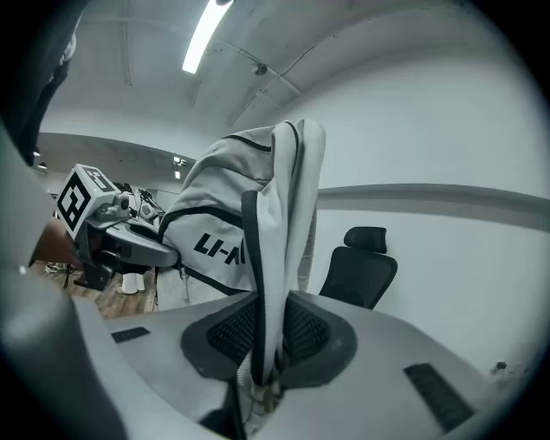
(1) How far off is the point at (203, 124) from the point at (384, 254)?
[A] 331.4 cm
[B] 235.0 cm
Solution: [A]
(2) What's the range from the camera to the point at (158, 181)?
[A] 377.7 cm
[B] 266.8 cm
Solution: [A]
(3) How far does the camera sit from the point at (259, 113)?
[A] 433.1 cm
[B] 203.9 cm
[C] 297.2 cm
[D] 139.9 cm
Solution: [B]
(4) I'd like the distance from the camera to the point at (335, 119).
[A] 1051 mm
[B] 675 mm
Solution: [A]
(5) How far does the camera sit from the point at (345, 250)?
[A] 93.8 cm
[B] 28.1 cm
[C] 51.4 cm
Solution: [A]
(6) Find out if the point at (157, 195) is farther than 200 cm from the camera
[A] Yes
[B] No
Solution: [A]
